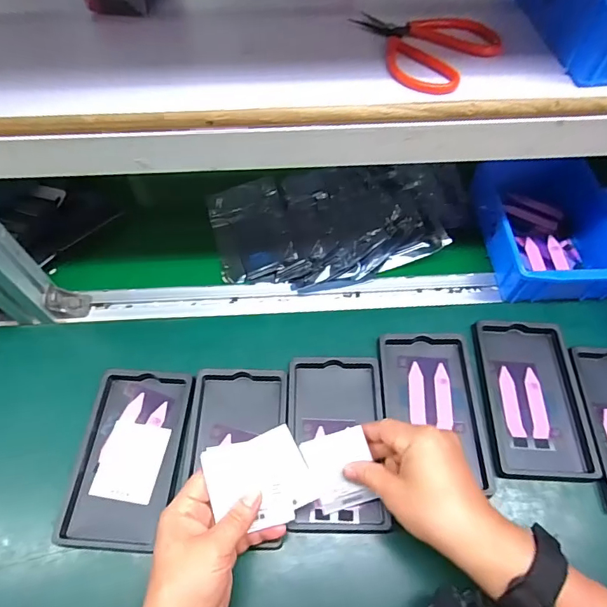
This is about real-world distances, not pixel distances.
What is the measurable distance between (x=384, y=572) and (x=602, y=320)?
1.224 feet

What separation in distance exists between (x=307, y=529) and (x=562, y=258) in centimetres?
41.8

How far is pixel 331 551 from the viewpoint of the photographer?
14.96 inches

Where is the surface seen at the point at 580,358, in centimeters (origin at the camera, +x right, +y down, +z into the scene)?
(29.9, 5.9, 47.3)

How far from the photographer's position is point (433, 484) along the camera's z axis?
1.036 feet

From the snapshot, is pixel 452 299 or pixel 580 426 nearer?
pixel 580 426

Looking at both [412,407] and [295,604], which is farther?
[412,407]

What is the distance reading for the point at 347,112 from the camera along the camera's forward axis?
33.5 cm

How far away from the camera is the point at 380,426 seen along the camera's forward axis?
365 millimetres

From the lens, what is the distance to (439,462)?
1.045ft

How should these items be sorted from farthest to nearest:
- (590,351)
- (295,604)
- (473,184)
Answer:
(473,184) > (590,351) > (295,604)

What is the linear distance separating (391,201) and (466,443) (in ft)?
0.915

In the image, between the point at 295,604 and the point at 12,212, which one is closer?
the point at 295,604

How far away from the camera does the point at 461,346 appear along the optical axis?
18.16 inches

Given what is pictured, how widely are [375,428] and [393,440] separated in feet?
0.082

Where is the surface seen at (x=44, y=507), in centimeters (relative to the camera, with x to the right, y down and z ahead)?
(-23.6, 18.6, 39.9)

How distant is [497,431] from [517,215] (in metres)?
0.278

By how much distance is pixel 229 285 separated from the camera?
0.521 metres

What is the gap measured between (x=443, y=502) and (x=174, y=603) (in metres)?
0.192

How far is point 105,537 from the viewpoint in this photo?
1.249ft

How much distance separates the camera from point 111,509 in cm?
39.2

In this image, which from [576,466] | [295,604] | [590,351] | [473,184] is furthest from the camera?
[473,184]

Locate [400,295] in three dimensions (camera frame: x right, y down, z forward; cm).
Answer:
(11.5, -1.0, 52.2)
